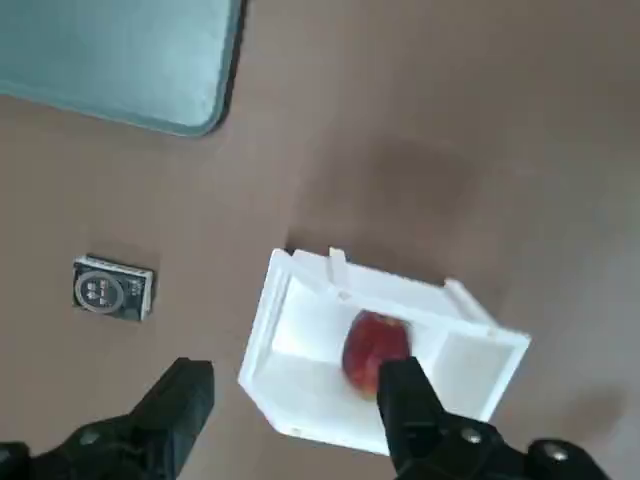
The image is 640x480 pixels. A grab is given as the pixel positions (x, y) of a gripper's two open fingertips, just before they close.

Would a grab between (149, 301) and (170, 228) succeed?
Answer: No

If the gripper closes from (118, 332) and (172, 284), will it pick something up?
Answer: No

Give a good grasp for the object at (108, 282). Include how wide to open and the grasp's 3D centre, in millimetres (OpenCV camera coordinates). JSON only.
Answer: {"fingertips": [[123, 250], [127, 324]], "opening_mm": 87, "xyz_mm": [-214, 48, 416]}

